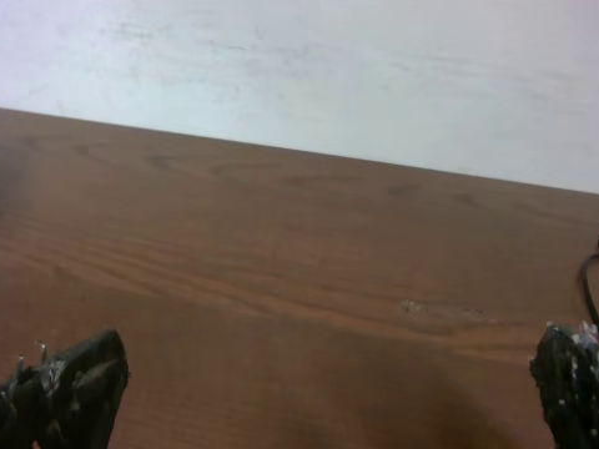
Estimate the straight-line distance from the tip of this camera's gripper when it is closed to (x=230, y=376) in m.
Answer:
0.21

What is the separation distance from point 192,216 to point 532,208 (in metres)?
0.42

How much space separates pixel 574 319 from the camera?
1.107ft

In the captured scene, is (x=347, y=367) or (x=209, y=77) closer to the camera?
(x=347, y=367)

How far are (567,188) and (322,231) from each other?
0.39 metres

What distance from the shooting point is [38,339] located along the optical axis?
303 millimetres

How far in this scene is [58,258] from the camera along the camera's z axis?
0.38 m

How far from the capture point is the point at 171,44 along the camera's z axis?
1.946 ft

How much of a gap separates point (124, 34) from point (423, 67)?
43.2 centimetres

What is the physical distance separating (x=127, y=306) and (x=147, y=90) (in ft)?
1.38

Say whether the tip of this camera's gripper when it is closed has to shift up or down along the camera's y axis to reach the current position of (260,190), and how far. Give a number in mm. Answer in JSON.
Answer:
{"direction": "up", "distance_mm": 77}

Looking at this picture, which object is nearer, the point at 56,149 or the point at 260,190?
the point at 260,190

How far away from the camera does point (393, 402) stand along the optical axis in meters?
0.27

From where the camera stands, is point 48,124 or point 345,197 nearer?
point 345,197

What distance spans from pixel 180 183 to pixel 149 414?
313mm

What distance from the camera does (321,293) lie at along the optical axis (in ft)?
1.17

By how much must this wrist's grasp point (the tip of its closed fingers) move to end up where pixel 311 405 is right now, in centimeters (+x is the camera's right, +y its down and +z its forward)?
(0.2, 8.4, 17.0)

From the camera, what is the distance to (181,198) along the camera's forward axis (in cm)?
48.4

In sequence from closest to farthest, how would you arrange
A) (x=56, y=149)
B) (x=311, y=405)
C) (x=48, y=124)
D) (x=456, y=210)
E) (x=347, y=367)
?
(x=311, y=405), (x=347, y=367), (x=456, y=210), (x=56, y=149), (x=48, y=124)

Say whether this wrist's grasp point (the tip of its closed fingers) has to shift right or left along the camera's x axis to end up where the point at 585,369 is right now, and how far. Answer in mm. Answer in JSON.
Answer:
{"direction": "right", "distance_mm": 49}

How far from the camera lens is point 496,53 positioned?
0.50m

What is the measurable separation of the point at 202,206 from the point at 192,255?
9.3cm

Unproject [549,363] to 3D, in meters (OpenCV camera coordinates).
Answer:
(0.056, 0.031, 0.087)

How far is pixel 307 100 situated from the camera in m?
0.59

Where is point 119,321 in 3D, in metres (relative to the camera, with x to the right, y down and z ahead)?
(-0.138, 0.075, 0.320)

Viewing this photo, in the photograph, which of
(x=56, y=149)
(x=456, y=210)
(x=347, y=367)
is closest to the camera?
(x=347, y=367)

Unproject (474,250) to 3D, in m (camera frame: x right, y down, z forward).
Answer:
(0.187, 0.027, 0.421)
